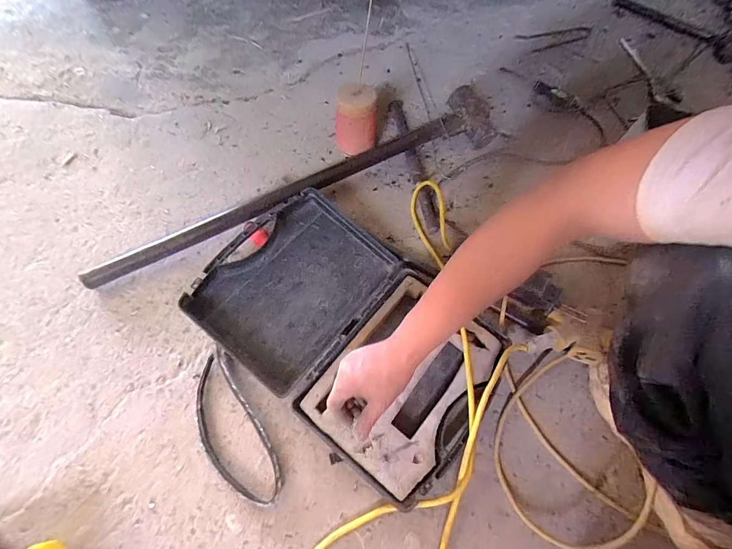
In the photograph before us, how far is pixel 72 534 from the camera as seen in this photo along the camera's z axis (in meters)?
0.444

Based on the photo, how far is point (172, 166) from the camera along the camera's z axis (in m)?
0.738

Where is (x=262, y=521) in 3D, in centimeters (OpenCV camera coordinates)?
(-13.9, 33.2, 46.0)

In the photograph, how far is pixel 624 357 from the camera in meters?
0.304

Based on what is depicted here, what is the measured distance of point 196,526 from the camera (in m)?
0.454

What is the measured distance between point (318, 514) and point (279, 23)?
112.9cm

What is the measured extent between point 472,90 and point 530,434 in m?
0.724

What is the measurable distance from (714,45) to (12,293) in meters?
1.739

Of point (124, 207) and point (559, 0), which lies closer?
point (124, 207)

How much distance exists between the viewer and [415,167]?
0.752m

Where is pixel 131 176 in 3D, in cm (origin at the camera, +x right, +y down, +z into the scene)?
(-48.8, -20.3, 71.3)

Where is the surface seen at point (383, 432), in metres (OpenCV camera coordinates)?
(0.025, 0.223, 0.484)

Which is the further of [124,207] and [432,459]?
[124,207]

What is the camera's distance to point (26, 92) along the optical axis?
839mm

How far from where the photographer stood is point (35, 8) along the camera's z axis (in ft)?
3.133

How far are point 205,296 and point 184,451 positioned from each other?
224 millimetres

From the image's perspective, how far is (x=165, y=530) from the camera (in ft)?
1.480

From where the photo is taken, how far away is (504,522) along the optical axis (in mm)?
477

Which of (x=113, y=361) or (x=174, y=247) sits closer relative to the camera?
(x=113, y=361)

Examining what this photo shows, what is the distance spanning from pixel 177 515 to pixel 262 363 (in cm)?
21.8

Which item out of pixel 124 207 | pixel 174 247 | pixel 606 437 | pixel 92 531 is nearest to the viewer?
pixel 92 531

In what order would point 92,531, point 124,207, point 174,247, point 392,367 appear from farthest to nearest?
point 124,207
point 174,247
point 92,531
point 392,367

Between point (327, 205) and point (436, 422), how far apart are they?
0.403 m
